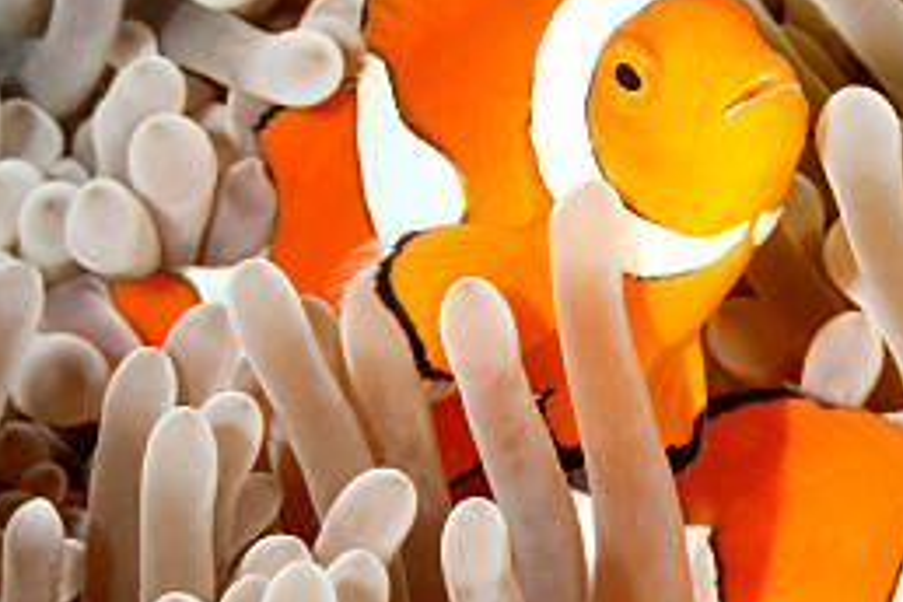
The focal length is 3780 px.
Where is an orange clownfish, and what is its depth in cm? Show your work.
Location: (519, 141)
Edge pixels: (113, 288), (806, 127)
Size in the image = sqrt((806 - 113)^2 + (288 - 127)^2) = 711 px
Actual size: about 7.2 cm
Distance = focal length * actual size / size in the image = 3780 * 7.2 / 711 = 38.3 cm
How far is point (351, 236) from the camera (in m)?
0.398
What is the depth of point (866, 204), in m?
0.364
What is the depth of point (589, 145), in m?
0.378
